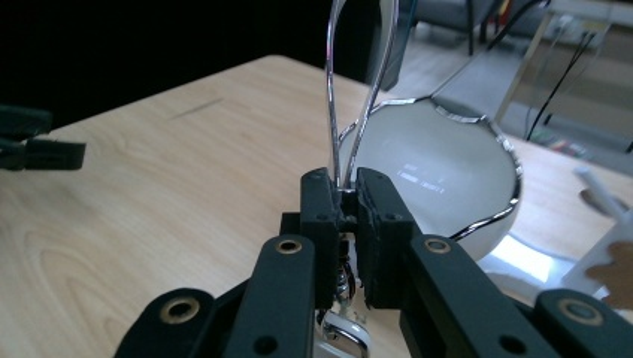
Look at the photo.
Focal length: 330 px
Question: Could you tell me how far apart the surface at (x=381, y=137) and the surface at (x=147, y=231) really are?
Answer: 21.4 cm.

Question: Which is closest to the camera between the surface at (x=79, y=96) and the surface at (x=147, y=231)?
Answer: The surface at (x=147, y=231).

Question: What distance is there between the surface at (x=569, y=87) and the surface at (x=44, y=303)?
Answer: 159.6 cm.

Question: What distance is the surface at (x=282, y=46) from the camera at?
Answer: 141.0 cm.

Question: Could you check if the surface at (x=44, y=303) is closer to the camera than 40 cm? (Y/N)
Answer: Y.

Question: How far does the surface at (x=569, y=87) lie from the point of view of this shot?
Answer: 123.1 cm.

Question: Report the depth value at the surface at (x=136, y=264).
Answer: 24.8 cm.

